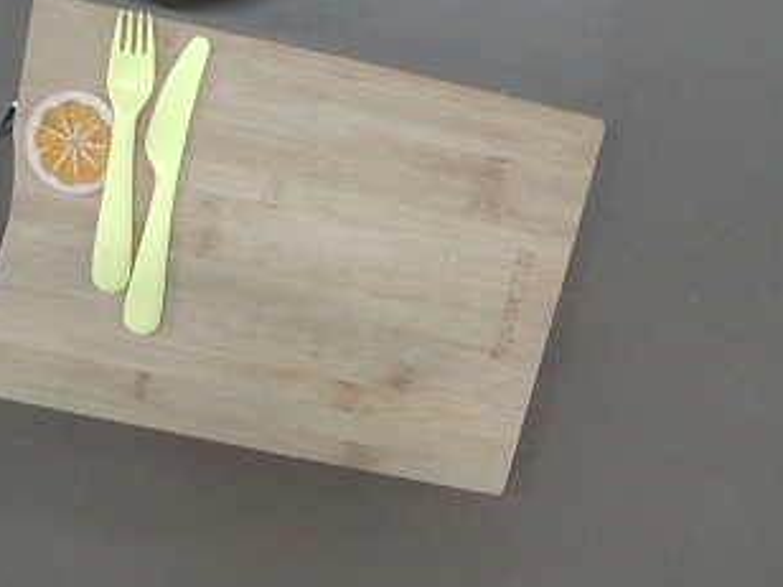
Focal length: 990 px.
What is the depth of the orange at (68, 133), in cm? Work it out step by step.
Real size ≈ 5.7 cm
Edge pixels: (62, 192), (73, 91)
Size in pixels = √((73 − 62)² + (192 − 91)²) = 102 px
Depth = focal length × real size ÷ size in pixels = 990 × 5.7 ÷ 102 = 55.3 cm
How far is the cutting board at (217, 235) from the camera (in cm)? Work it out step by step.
Real size ≈ 32.3 cm
Edge pixels: (13, 194), (556, 305)
Size in pixels = √((556 − 13)² + (305 − 194)²) = 554 px
Depth = focal length × real size ÷ size in pixels = 990 × 32.3 ÷ 554 = 57.7 cm
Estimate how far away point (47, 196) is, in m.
0.56
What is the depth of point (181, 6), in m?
0.56
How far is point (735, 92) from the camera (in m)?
0.58
